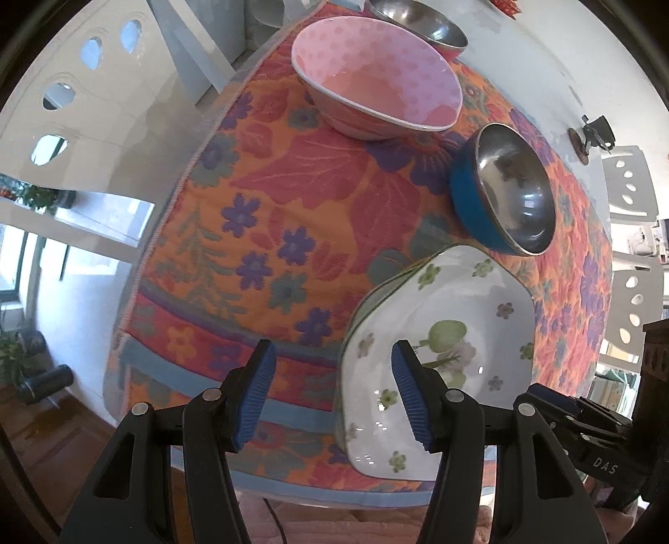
Question: Please report the distance between the lens and pixel (x=334, y=113). Roughly is fine. Say it as you would aloud.
Answer: fourteen centimetres

Question: Please report the distance between the lens and pixel (x=333, y=105). Roughly is fine. Say it as you would aloud.
Answer: thirteen centimetres

Question: Please report the distance between the lens and pixel (x=417, y=425). Roughly is fine. Say it as you would aloud.
Answer: seven centimetres

Question: Please report the distance between the lens and pixel (x=272, y=486). Roughly is fine. Say it as you would aloud.
Answer: eighteen centimetres

Question: Please report the distance between the lens and pixel (x=398, y=199). Roughly is fine. Say it as you would aloud.
Answer: twenty centimetres

